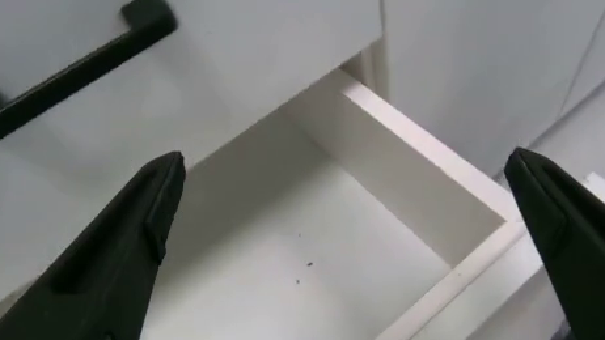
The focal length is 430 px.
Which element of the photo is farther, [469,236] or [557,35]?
[557,35]

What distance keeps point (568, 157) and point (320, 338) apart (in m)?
0.674

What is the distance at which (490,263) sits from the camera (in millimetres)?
255

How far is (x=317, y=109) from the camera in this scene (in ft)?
1.398

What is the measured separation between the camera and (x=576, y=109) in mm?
863

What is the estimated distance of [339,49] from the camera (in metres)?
0.295

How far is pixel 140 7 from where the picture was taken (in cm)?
20.0

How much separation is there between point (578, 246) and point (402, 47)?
0.853 feet

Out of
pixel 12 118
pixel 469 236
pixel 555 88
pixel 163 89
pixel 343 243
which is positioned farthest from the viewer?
pixel 555 88

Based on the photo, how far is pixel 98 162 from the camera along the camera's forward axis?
0.777 feet

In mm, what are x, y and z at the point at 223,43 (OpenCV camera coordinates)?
(-43, -69, 241)

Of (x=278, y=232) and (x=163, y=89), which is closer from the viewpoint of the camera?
(x=163, y=89)

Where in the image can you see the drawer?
(293, 277)

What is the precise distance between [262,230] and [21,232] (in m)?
0.248

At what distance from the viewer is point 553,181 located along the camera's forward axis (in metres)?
0.114

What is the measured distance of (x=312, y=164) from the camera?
48.9cm

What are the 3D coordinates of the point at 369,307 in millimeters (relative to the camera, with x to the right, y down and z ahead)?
(62, 128, 388)

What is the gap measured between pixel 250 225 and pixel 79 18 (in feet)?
0.979
